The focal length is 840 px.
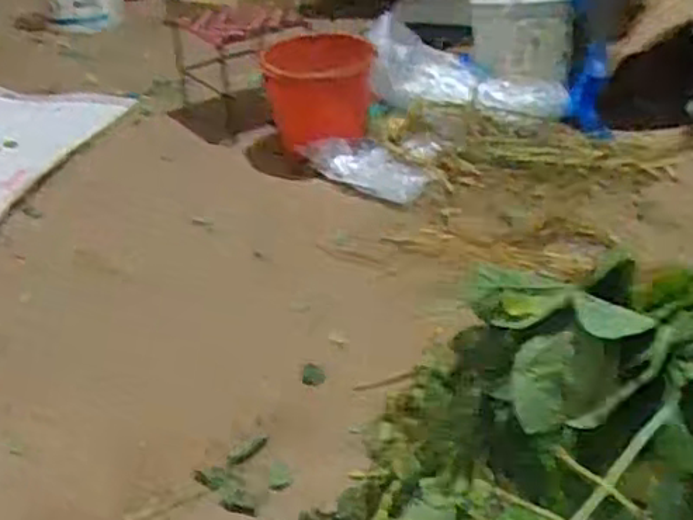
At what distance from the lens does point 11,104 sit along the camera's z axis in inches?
85.90

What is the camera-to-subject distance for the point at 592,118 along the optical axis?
181.4cm

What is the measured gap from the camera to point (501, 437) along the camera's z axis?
30.75 inches

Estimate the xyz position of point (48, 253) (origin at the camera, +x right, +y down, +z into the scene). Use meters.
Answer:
(-0.531, -0.011, 1.515)

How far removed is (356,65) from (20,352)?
2.903ft

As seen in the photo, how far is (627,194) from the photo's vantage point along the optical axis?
1.559 meters

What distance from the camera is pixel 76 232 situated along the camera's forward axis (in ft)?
5.114

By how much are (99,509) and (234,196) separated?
2.452 ft

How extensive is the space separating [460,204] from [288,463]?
67.2 cm

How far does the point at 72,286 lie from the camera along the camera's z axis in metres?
1.428

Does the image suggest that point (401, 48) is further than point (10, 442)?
Yes

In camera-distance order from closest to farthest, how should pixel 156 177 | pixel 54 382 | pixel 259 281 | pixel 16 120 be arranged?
pixel 54 382 < pixel 259 281 < pixel 156 177 < pixel 16 120

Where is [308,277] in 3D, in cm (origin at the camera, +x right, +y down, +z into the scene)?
(-6.3, 2.9, 141.1)

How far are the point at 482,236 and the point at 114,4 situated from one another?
1459 millimetres

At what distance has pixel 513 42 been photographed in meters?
1.856

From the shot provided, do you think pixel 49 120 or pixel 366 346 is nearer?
pixel 366 346

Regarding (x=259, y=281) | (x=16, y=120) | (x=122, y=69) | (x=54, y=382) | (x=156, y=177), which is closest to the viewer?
(x=54, y=382)

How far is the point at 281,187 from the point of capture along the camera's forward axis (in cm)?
164.6

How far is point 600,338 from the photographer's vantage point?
0.683 m

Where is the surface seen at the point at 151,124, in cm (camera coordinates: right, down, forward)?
(-46.2, -32.1, 200.2)

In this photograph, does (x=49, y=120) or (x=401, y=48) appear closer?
(x=401, y=48)

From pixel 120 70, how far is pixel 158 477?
1.643m

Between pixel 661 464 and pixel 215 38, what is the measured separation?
4.648 ft
